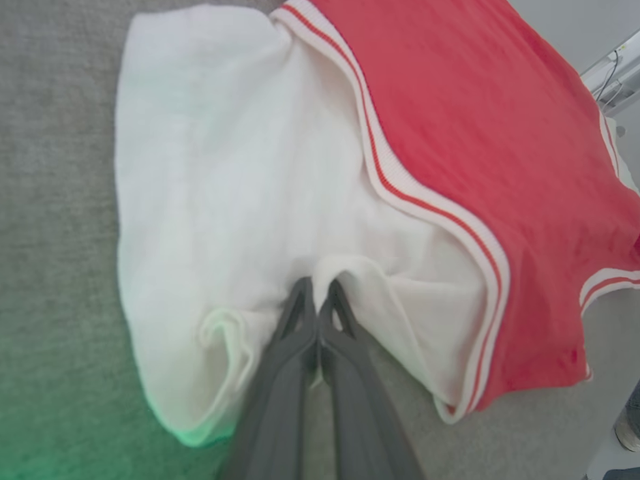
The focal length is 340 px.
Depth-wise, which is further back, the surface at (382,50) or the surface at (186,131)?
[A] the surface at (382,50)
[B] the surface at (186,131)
[A] the surface at (382,50)
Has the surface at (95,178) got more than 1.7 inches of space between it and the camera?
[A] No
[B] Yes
[B] Yes
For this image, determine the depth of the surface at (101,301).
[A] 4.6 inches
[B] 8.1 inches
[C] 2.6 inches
[C] 2.6 inches
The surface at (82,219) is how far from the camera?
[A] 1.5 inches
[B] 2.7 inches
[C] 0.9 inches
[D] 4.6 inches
[B] 2.7 inches
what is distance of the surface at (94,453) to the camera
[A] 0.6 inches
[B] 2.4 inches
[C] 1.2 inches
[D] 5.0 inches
[B] 2.4 inches
